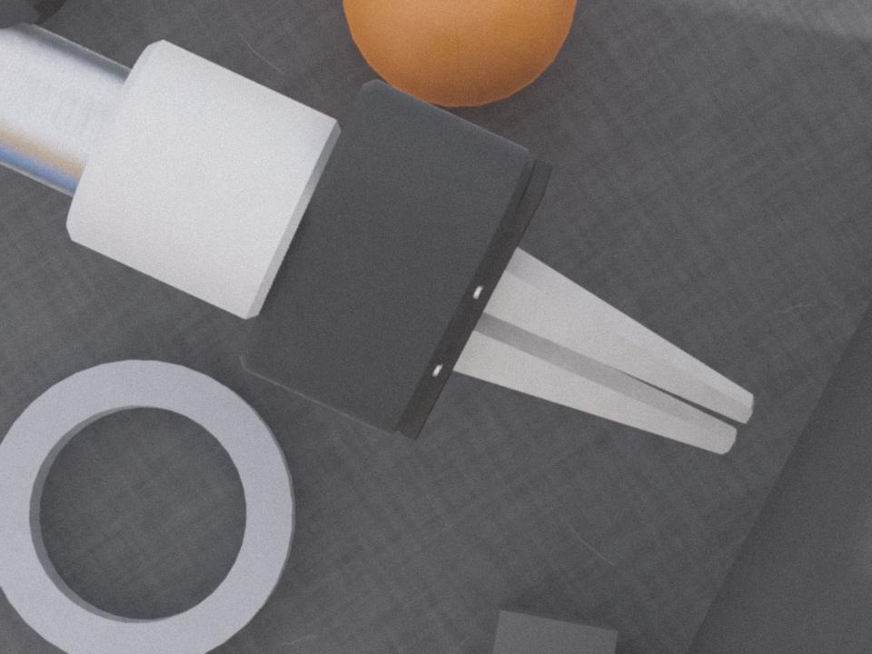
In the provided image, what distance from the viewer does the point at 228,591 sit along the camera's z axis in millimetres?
860

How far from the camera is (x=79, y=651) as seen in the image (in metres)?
0.858

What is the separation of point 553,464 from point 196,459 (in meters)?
0.128

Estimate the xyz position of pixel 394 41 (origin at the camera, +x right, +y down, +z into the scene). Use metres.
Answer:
(-0.014, -0.096, 0.834)

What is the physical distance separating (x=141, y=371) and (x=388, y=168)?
0.520 ft

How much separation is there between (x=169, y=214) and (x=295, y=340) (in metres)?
0.061

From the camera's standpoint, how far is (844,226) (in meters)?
0.893

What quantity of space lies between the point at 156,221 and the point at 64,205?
0.142m

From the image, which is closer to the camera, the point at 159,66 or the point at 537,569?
the point at 159,66

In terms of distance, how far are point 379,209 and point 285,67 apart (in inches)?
6.21

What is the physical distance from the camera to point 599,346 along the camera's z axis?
2.581ft

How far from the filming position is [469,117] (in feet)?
2.936

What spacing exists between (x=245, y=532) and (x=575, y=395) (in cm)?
13.7

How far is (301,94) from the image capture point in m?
0.895

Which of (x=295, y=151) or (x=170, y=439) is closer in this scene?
(x=295, y=151)

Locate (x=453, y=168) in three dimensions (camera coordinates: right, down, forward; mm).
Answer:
(5, -48, 751)

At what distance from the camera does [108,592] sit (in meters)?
0.883

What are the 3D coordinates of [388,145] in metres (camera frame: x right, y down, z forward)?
(-0.014, -0.055, 0.750)

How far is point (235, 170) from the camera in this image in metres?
0.755

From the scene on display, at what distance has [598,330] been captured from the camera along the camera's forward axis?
0.783 metres

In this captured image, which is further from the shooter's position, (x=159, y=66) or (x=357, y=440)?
(x=357, y=440)
